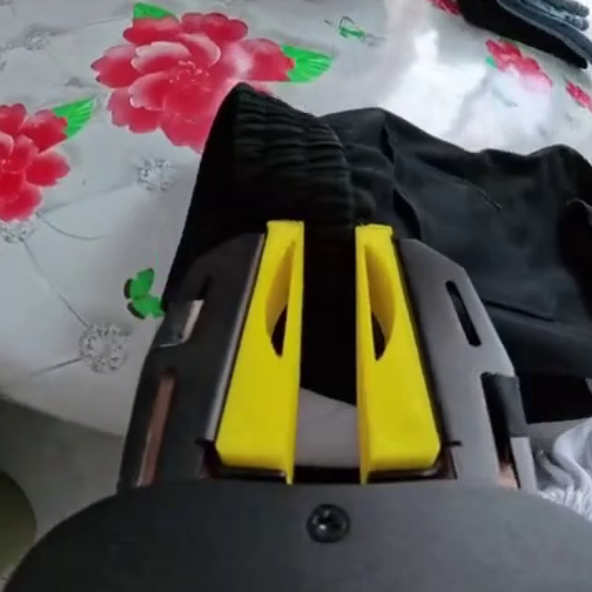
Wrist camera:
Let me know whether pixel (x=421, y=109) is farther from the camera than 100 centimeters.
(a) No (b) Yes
a
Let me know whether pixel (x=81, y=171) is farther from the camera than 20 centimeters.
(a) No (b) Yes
b
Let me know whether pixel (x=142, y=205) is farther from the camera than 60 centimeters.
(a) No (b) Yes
a
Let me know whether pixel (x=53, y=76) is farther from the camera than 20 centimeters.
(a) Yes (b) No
a
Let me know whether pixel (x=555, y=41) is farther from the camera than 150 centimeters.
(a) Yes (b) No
b
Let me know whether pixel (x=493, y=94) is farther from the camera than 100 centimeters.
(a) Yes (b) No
b
